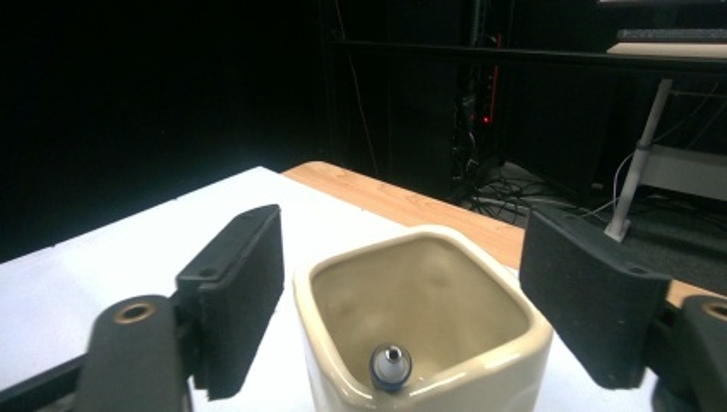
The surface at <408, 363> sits 3.7 in from the camera.
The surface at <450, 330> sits 7.6 in from the camera.
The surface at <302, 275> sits 6.0 in from the camera.
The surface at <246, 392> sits 8.9 in from the camera.
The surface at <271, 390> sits 8.9 in from the camera.
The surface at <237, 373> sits 2.9 in from the camera.
